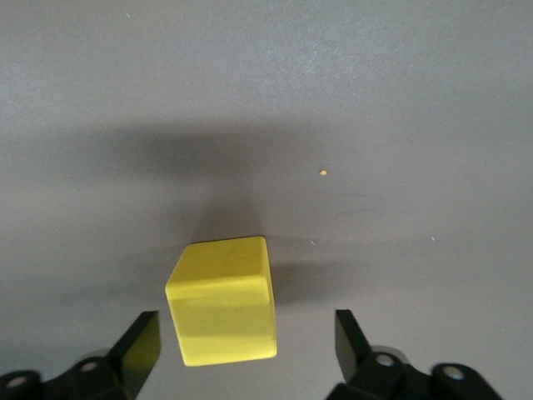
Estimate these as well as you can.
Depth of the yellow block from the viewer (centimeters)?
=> 15.2
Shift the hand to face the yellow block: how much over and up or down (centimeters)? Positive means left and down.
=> 1.1, -1.4
